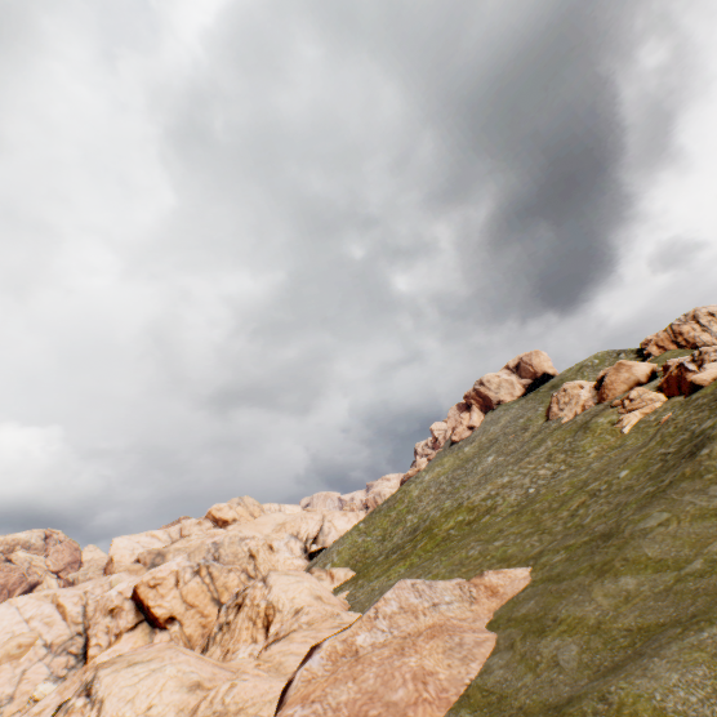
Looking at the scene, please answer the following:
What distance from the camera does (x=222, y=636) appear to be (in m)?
34.7

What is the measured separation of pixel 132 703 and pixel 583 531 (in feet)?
75.8

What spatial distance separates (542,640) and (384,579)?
113 feet

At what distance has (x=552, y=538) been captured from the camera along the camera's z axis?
2403cm

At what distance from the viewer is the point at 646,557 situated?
12.2 meters

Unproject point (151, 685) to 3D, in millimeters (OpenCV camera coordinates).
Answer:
(-10080, 16021, 20899)

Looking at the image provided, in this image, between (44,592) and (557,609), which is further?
(44,592)

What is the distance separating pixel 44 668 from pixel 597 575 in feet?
289

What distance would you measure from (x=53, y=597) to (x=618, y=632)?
308 ft

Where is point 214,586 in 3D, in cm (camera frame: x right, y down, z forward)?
(-2346, 3746, 6948)

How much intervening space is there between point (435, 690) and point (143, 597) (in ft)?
242

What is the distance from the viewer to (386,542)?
2779 inches

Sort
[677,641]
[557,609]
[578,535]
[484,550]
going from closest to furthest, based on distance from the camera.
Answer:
[677,641] → [557,609] → [578,535] → [484,550]

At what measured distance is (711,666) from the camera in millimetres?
5544

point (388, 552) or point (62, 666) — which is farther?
point (62, 666)

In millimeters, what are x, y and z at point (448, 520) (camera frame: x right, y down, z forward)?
(11439, 20456, 52091)

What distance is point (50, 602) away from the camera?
73638mm

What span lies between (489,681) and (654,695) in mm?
6147

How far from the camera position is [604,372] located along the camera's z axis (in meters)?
70.2

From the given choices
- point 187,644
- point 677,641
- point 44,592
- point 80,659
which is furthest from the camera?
point 44,592

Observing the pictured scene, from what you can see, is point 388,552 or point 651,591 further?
point 388,552

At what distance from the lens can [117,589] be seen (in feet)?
232

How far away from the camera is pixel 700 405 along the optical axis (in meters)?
27.1
